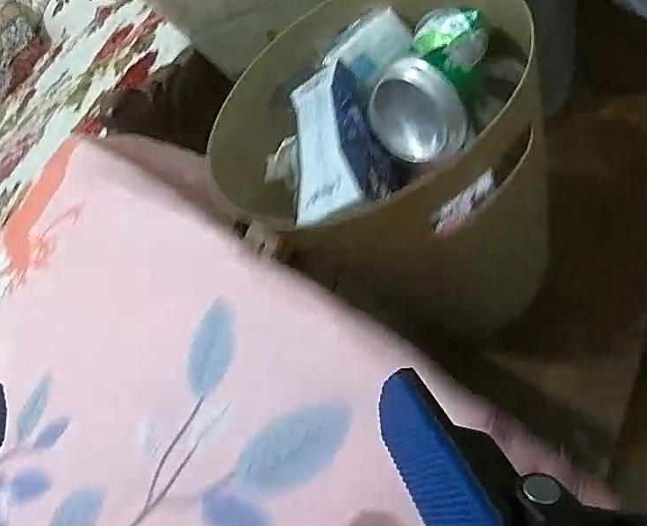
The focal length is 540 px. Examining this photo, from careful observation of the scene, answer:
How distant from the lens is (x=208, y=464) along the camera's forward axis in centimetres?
19.2

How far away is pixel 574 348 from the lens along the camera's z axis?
14.78 inches

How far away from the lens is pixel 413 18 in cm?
34.7

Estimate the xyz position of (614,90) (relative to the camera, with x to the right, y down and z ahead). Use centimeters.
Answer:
(29.6, -16.0, 46.0)

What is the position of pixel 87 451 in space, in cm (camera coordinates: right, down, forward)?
(-10.8, 9.1, 22.8)

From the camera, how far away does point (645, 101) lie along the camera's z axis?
43.6 centimetres

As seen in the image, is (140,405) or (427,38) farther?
(427,38)

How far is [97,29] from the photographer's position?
3.379ft

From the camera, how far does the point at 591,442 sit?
13.18 inches

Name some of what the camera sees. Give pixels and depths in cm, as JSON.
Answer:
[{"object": "pink printed bedcover", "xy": [192, 469], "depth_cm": 19.5}, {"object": "green drink can", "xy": [425, 104], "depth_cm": 27.2}, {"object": "tan round trash bin", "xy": [420, 258], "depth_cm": 28.2}]

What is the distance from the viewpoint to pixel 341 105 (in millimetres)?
319

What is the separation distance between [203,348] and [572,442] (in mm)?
275

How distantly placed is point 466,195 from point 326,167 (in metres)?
0.083

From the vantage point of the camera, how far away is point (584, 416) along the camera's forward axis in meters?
0.346

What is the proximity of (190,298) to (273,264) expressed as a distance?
49 mm

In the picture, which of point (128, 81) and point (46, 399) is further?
point (128, 81)

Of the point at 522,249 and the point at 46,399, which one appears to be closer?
the point at 46,399

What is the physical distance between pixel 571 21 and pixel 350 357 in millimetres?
477
